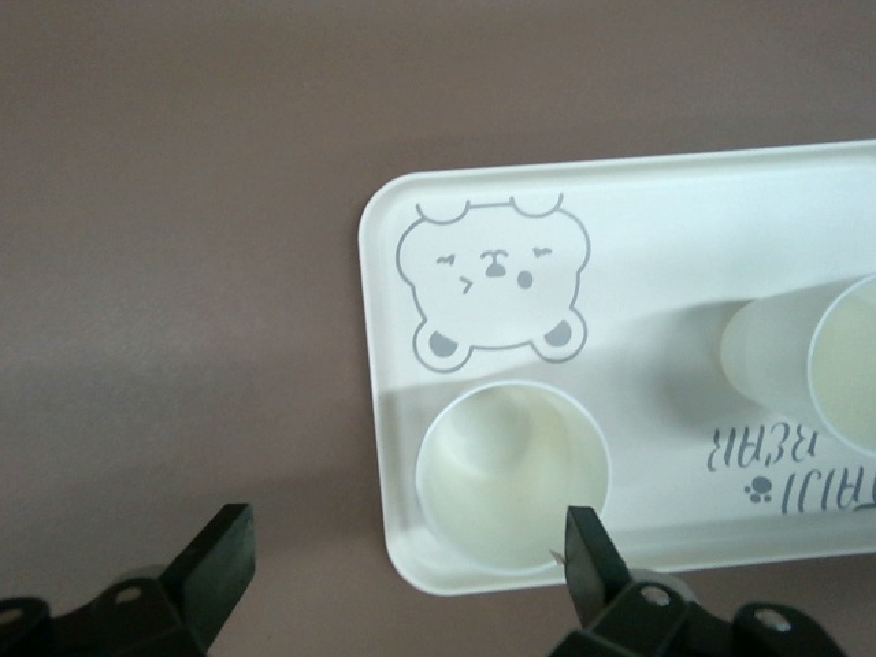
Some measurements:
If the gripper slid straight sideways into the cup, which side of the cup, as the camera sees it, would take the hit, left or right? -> left
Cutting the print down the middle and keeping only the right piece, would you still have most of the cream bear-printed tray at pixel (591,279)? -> yes
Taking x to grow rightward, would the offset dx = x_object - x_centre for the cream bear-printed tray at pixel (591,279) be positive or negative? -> positive
